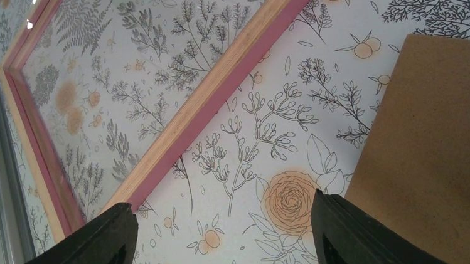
Is the brown board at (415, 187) less than 25 centimeters away from the gripper tips or not? -> yes
